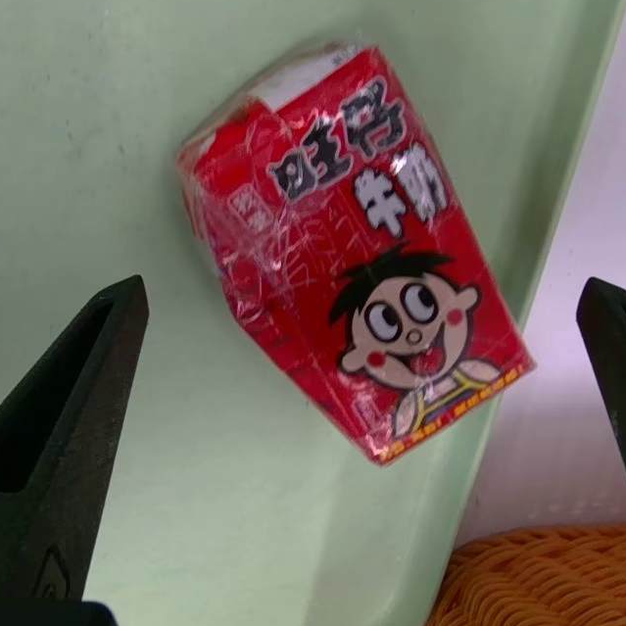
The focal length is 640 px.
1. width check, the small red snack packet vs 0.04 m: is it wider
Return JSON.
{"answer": true}
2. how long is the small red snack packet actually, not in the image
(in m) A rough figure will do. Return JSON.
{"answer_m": 0.09}
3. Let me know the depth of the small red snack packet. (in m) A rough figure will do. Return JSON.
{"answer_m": 0.13}
